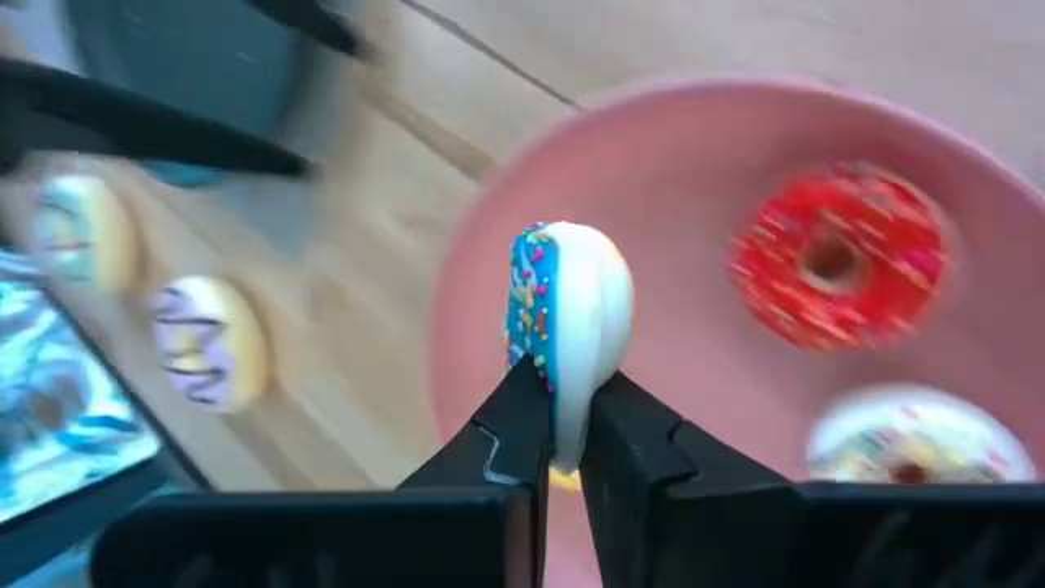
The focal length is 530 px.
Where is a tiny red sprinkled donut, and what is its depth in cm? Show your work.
Location: (843, 260)
Edges: (784, 336), (901, 182)
Apparent size = sqrt((901 - 784)^2 + (336 - 182)^2) = 193 px
Actual size: about 4.9 cm
Depth = focal length * actual size / apparent size = 530 * 4.9 / 193 = 13.5 cm
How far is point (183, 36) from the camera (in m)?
0.277
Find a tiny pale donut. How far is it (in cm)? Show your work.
Location: (213, 343)
Edges: (178, 279), (242, 408)
Apparent size = sqrt((242 - 178)^2 + (408 - 279)^2) = 144 px
Actual size: about 8.2 cm
Depth = focal length * actual size / apparent size = 530 * 8.2 / 144 = 30.2 cm
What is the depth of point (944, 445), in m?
0.137
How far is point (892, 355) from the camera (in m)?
0.150
